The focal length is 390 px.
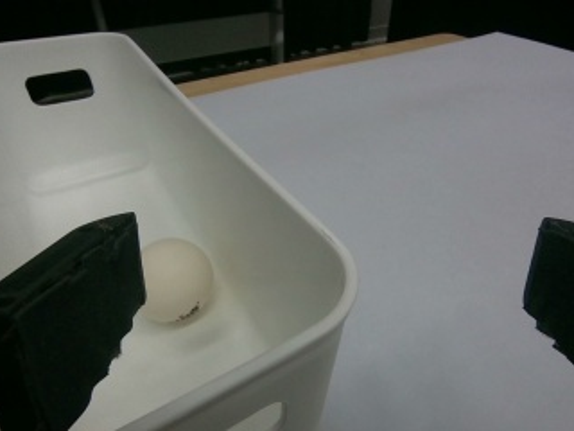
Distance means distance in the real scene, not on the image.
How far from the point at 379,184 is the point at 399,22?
3.850 ft

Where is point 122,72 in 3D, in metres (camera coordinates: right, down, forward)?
(-0.116, -0.101, 0.278)

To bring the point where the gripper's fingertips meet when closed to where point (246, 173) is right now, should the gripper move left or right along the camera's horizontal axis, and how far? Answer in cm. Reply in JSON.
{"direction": "left", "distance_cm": 2.7}

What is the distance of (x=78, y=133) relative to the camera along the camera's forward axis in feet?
0.958

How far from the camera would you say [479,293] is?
8.35 inches

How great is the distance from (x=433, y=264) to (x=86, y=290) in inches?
7.99

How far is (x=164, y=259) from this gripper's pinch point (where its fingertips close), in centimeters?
10.2

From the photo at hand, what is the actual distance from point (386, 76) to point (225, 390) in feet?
1.550

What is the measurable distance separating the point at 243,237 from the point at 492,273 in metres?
0.152

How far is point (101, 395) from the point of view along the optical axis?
169 millimetres

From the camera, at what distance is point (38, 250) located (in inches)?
9.38

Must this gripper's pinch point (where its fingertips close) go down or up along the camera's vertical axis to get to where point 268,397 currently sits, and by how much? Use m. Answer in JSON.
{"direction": "down", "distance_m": 0.034}

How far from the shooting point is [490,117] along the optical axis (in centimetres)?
38.9

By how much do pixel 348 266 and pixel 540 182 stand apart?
0.902 ft

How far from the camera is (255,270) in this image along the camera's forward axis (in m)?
0.165

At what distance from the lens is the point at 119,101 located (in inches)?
11.51

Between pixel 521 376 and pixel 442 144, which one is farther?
pixel 442 144

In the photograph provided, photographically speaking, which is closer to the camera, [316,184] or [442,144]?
[316,184]

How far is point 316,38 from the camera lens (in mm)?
2453

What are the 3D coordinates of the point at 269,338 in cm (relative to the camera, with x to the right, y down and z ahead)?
(-0.8, 5.6, 17.9)

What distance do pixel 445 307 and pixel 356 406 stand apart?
0.076 metres

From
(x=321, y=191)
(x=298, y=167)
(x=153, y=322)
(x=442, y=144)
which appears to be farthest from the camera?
(x=442, y=144)

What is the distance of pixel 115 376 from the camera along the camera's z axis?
0.577ft

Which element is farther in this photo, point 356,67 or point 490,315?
point 356,67

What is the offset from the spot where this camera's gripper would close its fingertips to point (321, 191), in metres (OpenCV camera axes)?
(0.013, -0.026, 0.176)

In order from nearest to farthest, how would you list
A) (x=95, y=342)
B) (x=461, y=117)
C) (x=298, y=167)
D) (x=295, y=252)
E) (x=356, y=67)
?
(x=95, y=342) < (x=295, y=252) < (x=298, y=167) < (x=461, y=117) < (x=356, y=67)

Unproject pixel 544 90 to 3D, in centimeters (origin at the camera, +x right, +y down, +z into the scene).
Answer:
(30.3, -14.7, 44.7)
